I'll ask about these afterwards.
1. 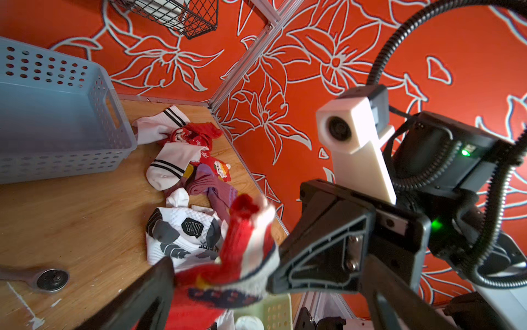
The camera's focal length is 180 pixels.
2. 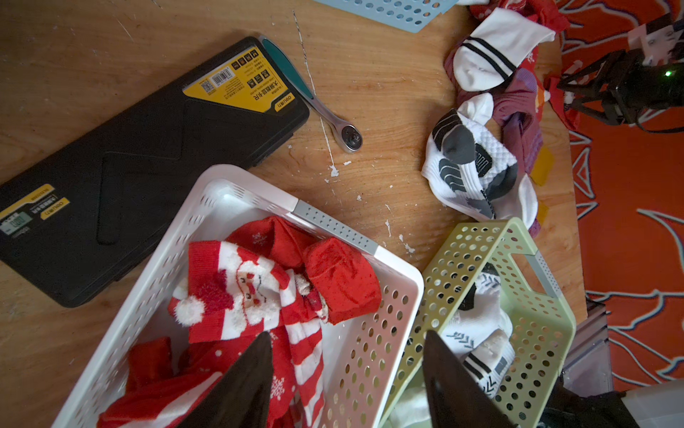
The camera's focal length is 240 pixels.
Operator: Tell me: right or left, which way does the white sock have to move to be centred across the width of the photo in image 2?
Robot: left
